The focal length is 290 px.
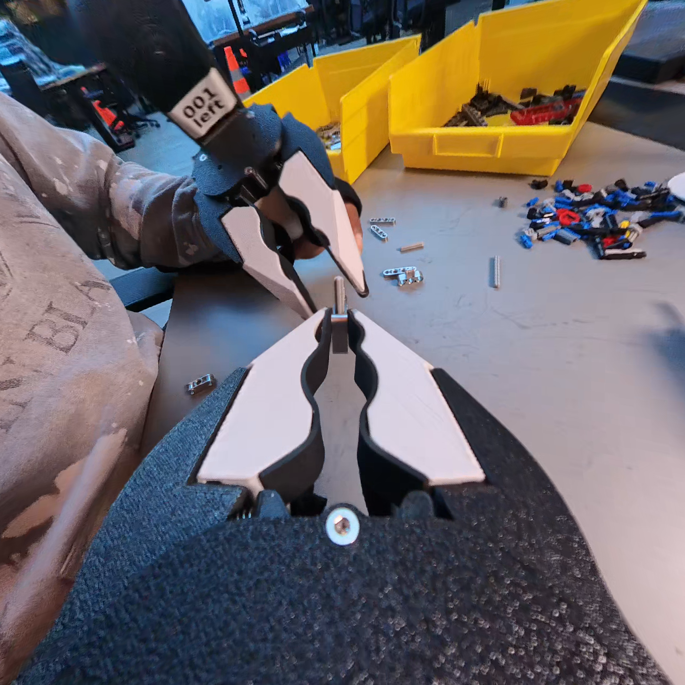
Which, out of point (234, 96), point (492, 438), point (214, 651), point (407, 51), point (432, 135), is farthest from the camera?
point (407, 51)

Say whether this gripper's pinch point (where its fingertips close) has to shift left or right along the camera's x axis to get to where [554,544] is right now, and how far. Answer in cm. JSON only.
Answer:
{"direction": "right", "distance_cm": 3.9}

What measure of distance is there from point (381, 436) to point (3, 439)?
9.23 inches

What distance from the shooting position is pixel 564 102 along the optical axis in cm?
41.0

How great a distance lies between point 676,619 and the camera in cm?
11.7

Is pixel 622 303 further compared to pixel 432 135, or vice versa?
pixel 432 135

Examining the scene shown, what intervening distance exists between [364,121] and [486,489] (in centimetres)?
47.0

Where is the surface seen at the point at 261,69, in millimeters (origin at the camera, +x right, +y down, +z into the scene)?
(-587, -1974, 2080)

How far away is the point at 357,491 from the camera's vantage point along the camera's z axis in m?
0.17

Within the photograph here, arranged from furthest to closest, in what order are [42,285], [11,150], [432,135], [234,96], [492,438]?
[432,135] > [11,150] > [42,285] > [234,96] > [492,438]

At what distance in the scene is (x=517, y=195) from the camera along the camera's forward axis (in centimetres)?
31.7

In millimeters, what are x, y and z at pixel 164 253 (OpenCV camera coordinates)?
(-217, -108, 350)

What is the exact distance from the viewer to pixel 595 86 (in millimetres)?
253

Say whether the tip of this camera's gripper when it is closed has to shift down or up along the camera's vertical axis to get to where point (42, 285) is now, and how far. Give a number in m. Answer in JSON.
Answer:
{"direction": "up", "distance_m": 0.029}

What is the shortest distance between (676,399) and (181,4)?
1.082 ft

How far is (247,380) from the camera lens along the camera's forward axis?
0.09 m

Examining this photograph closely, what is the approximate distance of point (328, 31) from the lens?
4.23 metres

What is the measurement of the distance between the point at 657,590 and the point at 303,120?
719 millimetres

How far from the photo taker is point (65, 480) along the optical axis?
191 mm

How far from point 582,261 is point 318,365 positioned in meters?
0.26

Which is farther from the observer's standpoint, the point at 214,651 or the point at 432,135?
the point at 432,135

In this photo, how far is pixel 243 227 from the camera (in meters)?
0.19

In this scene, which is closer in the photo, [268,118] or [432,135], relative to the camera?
[268,118]

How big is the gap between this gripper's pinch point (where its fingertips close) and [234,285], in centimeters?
22.5

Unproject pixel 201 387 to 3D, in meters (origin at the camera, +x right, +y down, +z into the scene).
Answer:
(-0.119, 0.039, 0.244)

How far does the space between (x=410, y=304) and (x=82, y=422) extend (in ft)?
0.86

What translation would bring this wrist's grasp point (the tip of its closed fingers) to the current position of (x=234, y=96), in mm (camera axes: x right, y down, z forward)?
(-71, -148, 37)
